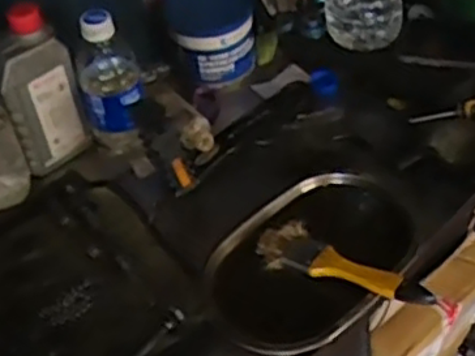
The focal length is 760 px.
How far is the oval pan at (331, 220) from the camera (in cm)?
72.3
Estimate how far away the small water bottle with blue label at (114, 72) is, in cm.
80.1
